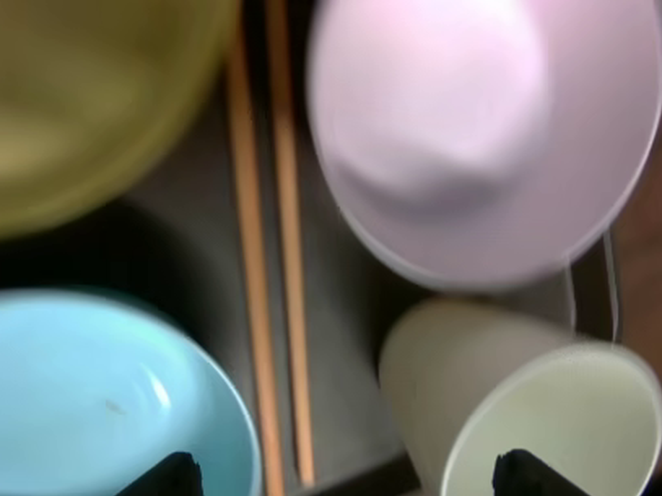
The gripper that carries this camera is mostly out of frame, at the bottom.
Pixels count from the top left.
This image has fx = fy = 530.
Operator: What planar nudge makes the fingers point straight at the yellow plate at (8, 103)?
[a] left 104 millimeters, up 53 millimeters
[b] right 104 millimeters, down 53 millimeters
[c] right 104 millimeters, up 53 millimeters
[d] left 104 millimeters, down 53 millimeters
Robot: a
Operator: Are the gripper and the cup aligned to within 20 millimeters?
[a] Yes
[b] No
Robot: b
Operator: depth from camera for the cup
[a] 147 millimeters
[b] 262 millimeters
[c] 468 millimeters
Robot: a
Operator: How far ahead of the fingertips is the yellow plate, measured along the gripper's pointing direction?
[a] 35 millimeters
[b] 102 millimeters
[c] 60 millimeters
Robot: b
